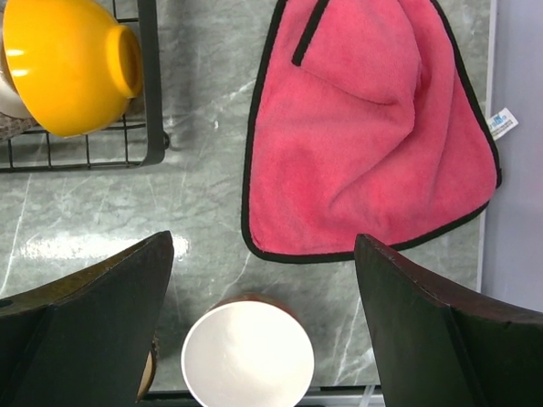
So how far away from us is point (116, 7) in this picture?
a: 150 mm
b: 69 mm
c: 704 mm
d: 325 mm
d
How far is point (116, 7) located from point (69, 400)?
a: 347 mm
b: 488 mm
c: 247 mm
a
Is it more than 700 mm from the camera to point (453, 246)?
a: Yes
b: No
b
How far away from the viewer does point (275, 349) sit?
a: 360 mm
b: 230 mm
a
